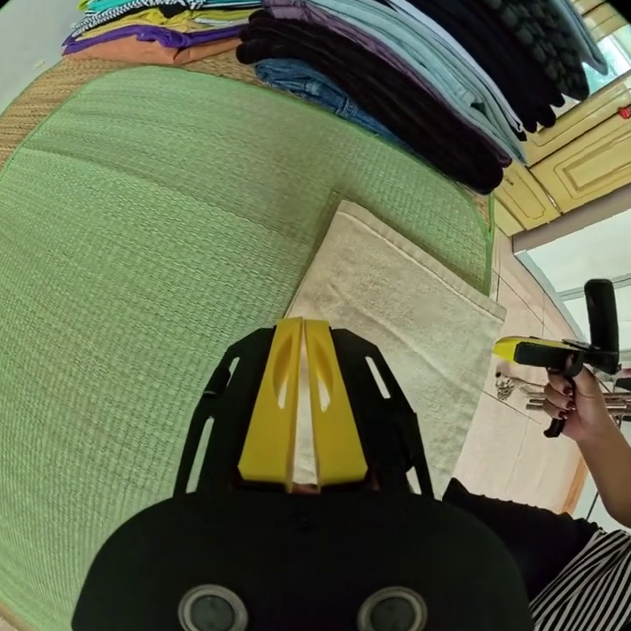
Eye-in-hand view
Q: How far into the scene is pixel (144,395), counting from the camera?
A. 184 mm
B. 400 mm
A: A
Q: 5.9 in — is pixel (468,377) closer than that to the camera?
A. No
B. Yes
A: A
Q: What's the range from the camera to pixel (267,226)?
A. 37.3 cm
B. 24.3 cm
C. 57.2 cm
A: B
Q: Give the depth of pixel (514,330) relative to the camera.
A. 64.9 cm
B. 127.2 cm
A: B
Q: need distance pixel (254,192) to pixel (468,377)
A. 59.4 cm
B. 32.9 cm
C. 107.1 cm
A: B
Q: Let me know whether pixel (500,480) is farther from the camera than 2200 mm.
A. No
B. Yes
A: A
